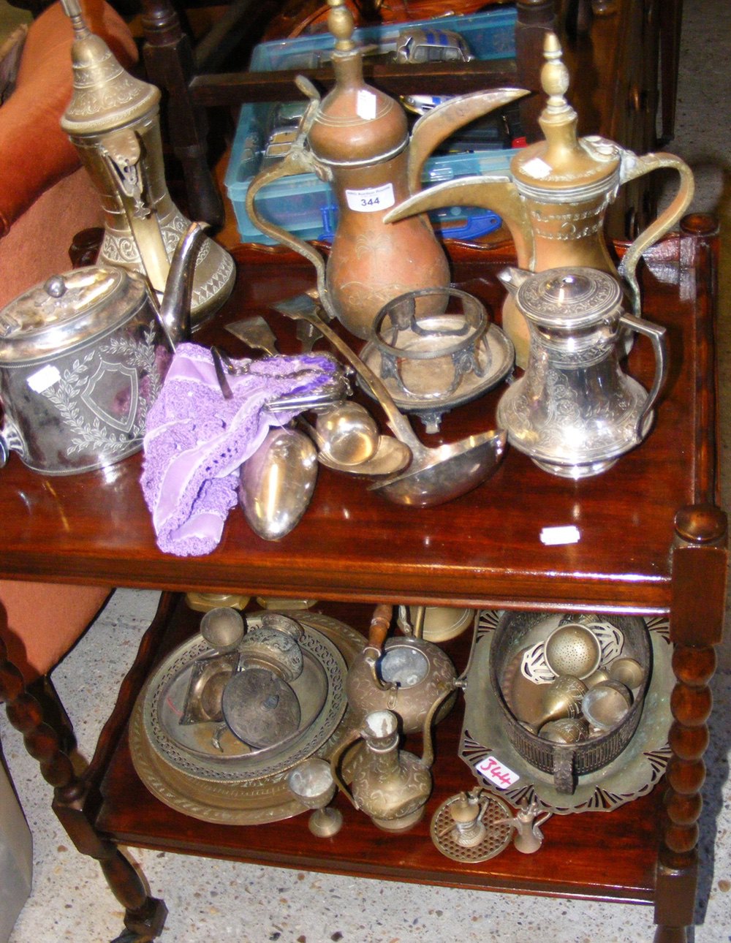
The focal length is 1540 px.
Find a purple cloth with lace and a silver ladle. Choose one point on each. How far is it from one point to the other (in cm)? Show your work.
Purple cloth with lace: pixel (212, 439), depth ~ 126.2 cm
Silver ladle: pixel (428, 461), depth ~ 123.4 cm
Gap across the image ~ 17.5 cm
Depth gap = 126.2 - 123.4 = 2.8 cm
Distance = sqrt(gap across the image**2 + depth gap**2) = sqrt(17.5**2 + 2.8**2) = 17.7 cm
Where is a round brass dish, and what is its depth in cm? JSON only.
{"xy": [243, 787], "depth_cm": 154.9}
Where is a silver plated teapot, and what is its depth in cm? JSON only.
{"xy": [577, 373], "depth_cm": 120.4}
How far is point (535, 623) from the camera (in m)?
1.582
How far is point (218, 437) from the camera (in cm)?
125.9
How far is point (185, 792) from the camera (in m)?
1.550
